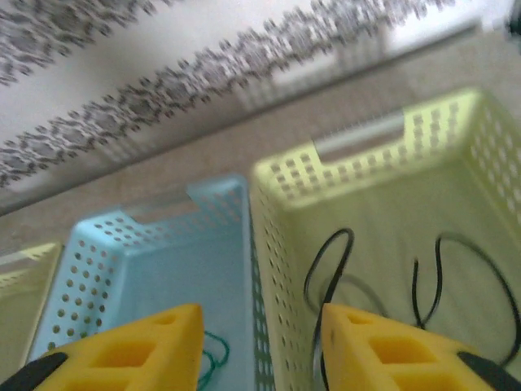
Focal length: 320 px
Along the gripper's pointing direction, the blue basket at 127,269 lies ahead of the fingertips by 10 in.
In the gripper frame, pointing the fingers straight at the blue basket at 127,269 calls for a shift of 6 in left and 7 in down.
